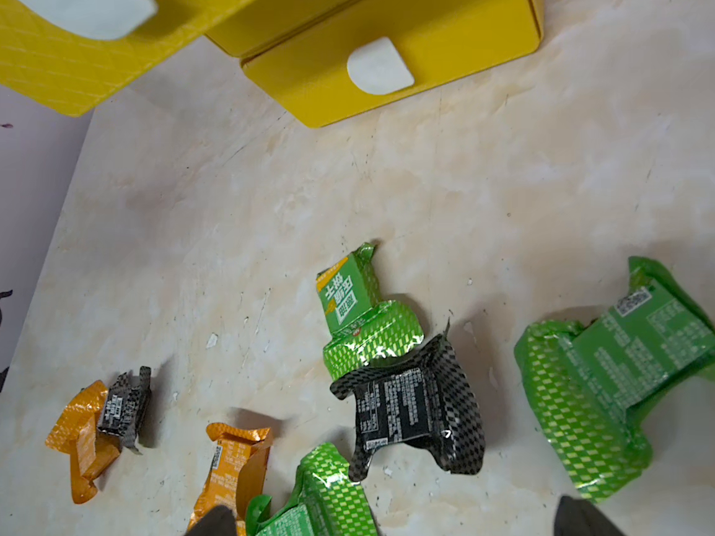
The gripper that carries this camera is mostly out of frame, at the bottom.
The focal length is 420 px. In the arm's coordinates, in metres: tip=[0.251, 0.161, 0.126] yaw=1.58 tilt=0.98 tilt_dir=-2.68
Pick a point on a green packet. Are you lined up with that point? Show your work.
Green packet: pixel (600, 370)
Where the gripper would land, going straight down: (543, 499)
Error right in the image ~ 0.034 m
Error up in the image ~ 0.048 m
Image right, in the arm's axes = (cos(yaw), sin(yaw)) = (cos(1.58), sin(1.58)) = (-0.009, 1.000)
Image up, in the arm's axes = (-sin(yaw), cos(yaw)) = (-1.000, -0.009)
Move = error right * image right + error up * image up = 0.034 * (-0.009, 1.000) + 0.048 * (-1.000, -0.009) = (-0.048, 0.034) m
New position = tip + move = (0.251, 0.161) + (-0.048, 0.034) = (0.203, 0.195) m
Distance to move = sqrt((-0.048)**2 + 0.034**2) = 0.059 m
Lined up (within 0.02 m)? 0.059 >= 0.02, so no
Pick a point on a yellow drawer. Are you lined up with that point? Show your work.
Yellow drawer: pixel (456, 17)
Where the gripper would land, going straight down: (543, 499)
Error right in the image ~ -0.004 m
Error up in the image ~ 0.223 m
Image right, in the arm's axes = (cos(yaw), sin(yaw)) = (cos(1.58), sin(1.58)) = (-0.009, 1.000)
Image up, in the arm's axes = (-sin(yaw), cos(yaw)) = (-1.000, -0.009)
Move = error right * image right + error up * image up = -0.004 * (-0.009, 1.000) + 0.223 * (-1.000, -0.009) = (-0.223, -0.006) m
New position = tip + move = (0.251, 0.161) + (-0.223, -0.006) = (0.028, 0.155) m
Distance to move = sqrt((-0.223)**2 + (-0.006)**2) = 0.223 m
Lined up (within 0.02 m)? 0.223 >= 0.02, so no
